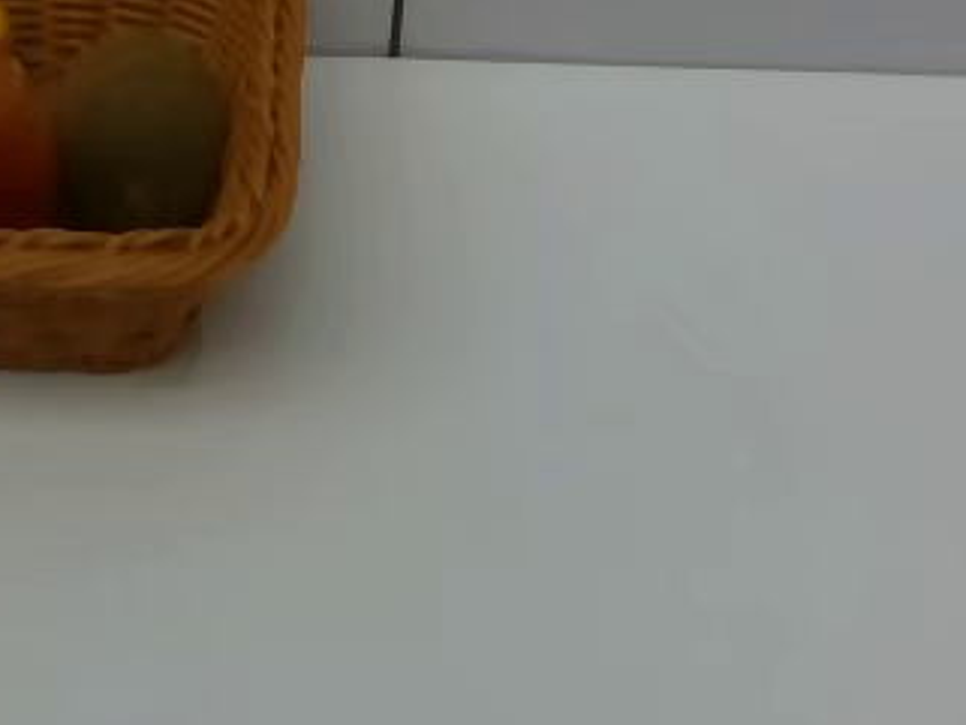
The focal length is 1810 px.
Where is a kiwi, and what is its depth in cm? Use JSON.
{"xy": [139, 106], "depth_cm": 55.2}
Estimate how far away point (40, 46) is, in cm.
66.0
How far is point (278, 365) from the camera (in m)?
0.563
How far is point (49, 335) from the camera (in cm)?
53.7
